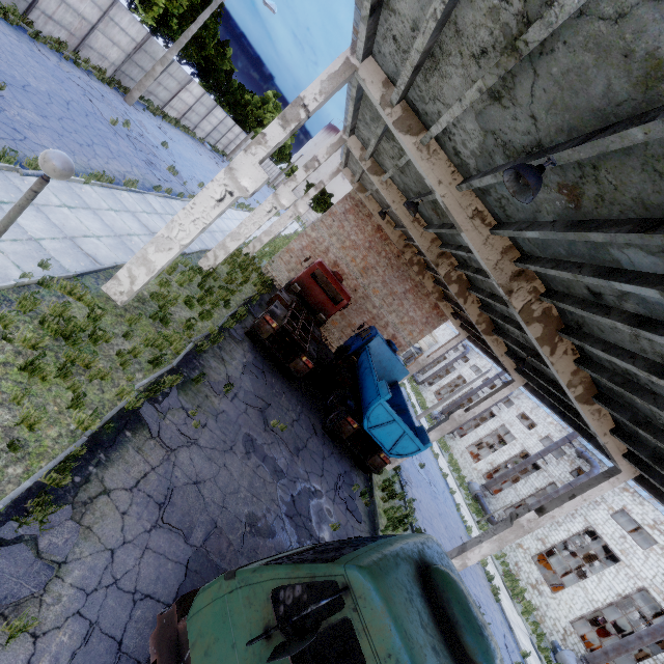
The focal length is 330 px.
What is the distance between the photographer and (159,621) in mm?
3848

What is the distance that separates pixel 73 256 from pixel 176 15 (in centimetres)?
2648

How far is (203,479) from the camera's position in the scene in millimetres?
7016

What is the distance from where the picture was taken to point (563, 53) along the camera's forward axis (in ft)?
11.0

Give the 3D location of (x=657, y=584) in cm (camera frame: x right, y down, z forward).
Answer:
(2001, 1554, 2042)

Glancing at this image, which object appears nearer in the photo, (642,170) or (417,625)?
(417,625)

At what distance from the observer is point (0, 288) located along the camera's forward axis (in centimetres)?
590

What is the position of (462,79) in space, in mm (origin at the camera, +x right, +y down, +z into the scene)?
(1946, -3775, 4961)

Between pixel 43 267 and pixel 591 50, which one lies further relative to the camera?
pixel 43 267

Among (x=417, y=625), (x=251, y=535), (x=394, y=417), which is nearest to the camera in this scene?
(x=417, y=625)

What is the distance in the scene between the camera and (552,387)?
1171cm

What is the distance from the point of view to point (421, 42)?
4582 millimetres

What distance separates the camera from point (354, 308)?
22.4 metres

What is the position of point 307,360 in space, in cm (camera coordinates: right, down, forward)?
(-96, 112, 1301)

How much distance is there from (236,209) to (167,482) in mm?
24264

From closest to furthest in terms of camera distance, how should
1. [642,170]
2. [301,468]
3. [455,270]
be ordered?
[642,170]
[301,468]
[455,270]

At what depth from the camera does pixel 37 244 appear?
738 cm

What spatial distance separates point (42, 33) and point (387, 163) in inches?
712

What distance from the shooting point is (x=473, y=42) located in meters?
4.23

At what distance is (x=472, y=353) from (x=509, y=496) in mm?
25706

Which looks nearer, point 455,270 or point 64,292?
point 64,292

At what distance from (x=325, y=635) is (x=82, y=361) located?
603cm

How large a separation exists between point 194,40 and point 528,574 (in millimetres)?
53257
